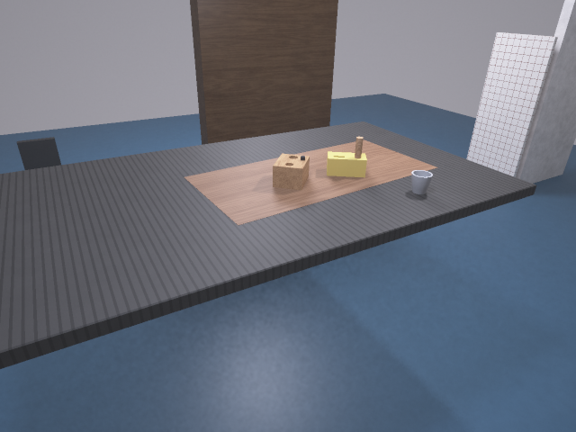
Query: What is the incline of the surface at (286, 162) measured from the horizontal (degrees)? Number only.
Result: 3
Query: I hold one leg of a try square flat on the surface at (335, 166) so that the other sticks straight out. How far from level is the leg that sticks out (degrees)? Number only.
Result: 0
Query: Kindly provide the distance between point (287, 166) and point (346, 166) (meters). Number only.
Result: 0.18
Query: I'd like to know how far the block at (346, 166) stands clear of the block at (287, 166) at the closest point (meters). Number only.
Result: 0.05
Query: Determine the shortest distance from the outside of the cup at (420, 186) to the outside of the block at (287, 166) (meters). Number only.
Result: 0.25
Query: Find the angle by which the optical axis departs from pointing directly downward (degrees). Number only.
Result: 62
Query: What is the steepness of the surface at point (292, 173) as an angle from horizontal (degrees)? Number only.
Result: 90
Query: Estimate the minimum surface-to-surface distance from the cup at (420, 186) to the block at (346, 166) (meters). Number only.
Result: 0.12
